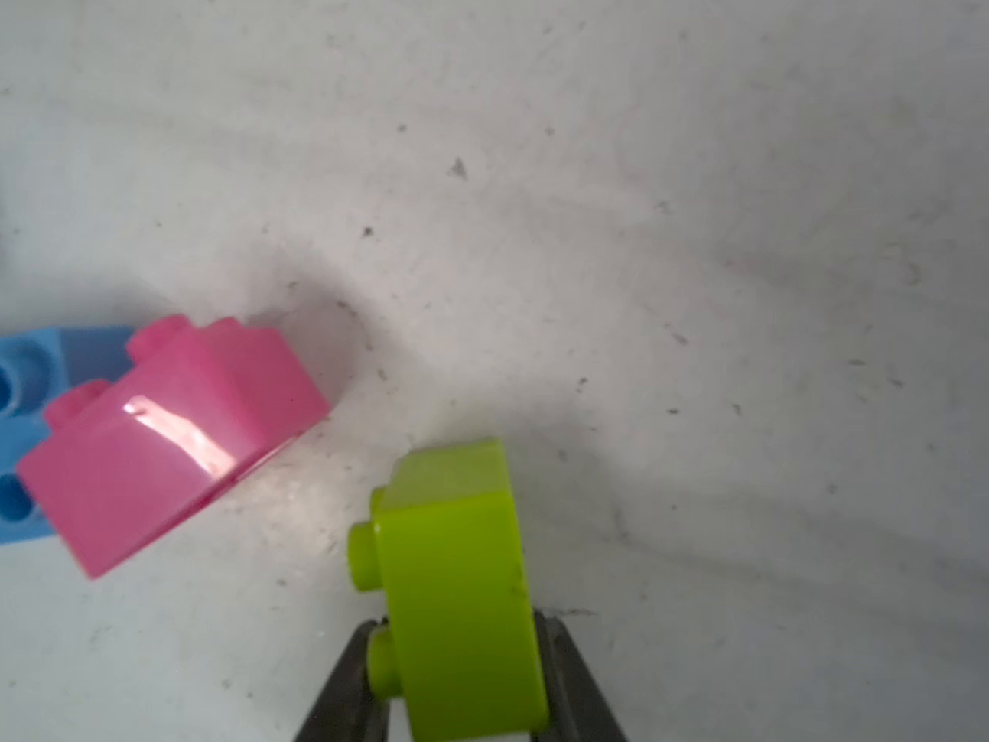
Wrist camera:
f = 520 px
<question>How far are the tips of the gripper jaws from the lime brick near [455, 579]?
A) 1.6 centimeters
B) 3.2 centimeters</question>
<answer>B) 3.2 centimeters</answer>
